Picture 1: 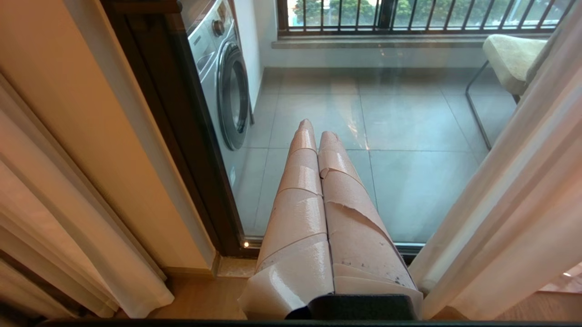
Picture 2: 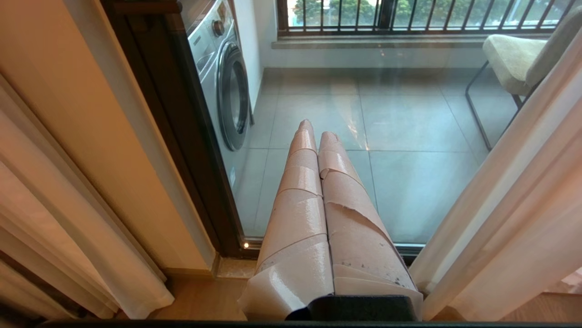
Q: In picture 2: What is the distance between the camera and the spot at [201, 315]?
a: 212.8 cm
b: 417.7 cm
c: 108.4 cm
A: c: 108.4 cm
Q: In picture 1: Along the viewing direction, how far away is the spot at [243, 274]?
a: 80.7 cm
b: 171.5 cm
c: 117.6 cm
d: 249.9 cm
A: c: 117.6 cm
